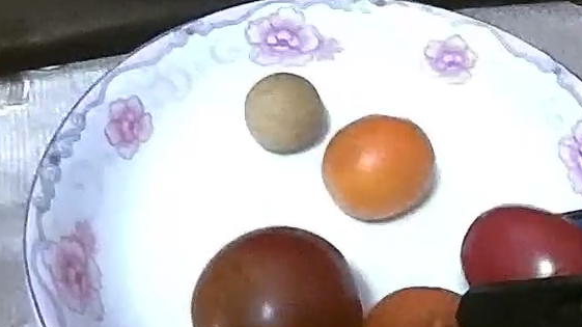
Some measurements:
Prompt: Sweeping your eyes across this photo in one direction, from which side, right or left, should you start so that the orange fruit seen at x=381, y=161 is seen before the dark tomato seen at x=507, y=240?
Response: left

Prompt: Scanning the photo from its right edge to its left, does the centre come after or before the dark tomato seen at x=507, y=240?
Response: after

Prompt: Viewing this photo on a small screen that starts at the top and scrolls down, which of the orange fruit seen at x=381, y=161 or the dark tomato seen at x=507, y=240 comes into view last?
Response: the dark tomato

